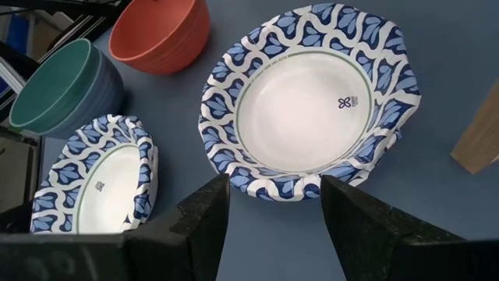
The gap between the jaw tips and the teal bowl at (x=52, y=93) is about 44.5 cm.
